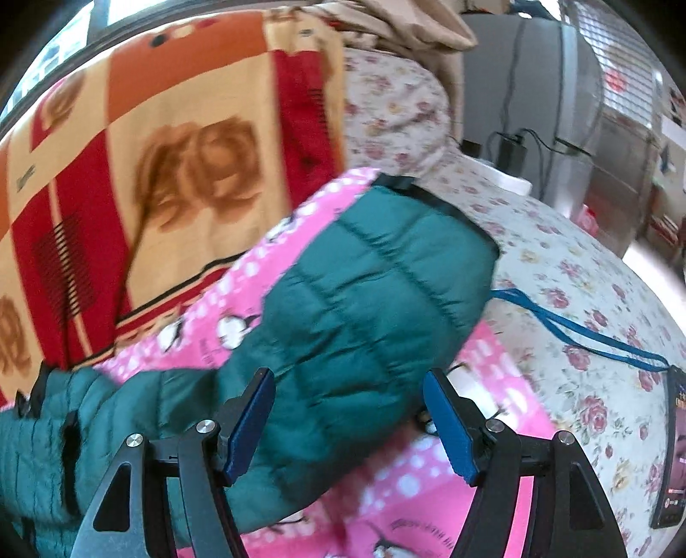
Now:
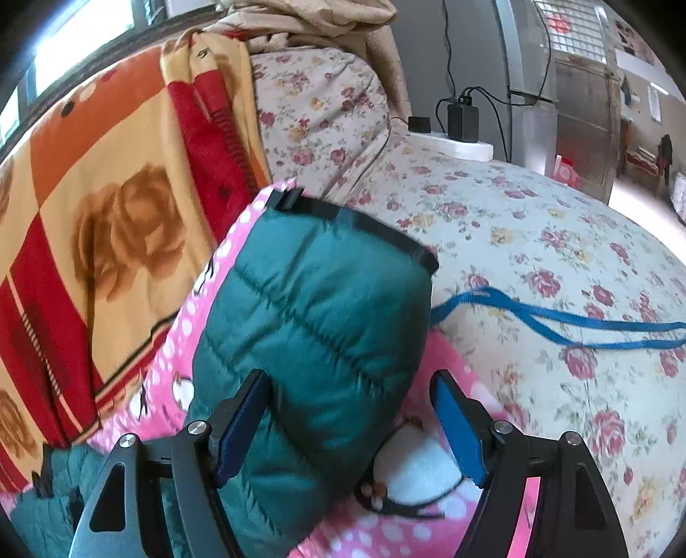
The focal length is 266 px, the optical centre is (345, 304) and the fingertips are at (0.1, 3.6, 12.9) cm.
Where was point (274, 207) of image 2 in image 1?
[385, 186]
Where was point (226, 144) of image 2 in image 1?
[319, 120]
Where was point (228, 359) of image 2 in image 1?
[326, 292]
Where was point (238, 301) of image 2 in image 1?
[345, 247]
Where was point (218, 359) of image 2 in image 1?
[310, 291]
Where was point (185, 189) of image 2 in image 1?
[273, 148]
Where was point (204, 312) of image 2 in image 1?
[278, 256]
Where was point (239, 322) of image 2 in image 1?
[344, 263]
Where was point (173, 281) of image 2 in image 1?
[239, 227]
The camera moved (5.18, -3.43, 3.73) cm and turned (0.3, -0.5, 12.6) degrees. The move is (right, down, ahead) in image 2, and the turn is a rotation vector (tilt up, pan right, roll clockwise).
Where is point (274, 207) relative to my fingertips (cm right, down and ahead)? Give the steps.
Same point in image 1: (385, 186)
Lens distortion: too large to triangulate
Estimated depth ~ 14.0 cm
Right of the camera ~ -4.1 cm
Down from the camera ~ -5.5 cm
Offset = (right, down, depth) - fingertips = (-4.1, -5.5, 14.0) - (0.1, 3.6, 12.9) = (-4.2, -9.1, 1.1) cm
Between the fingers? no
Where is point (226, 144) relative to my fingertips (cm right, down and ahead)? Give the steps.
Same point in image 1: (319, 120)
Lens distortion: too large to triangulate
Estimated depth ~ 22.8 cm
Right of the camera ~ -12.9 cm
Down from the camera ~ -17.4 cm
Offset = (right, down, depth) - fingertips = (-12.9, -17.4, 22.8) - (0.1, 3.6, 12.9) = (-13.0, -21.0, 9.9) cm
Between the fingers? no
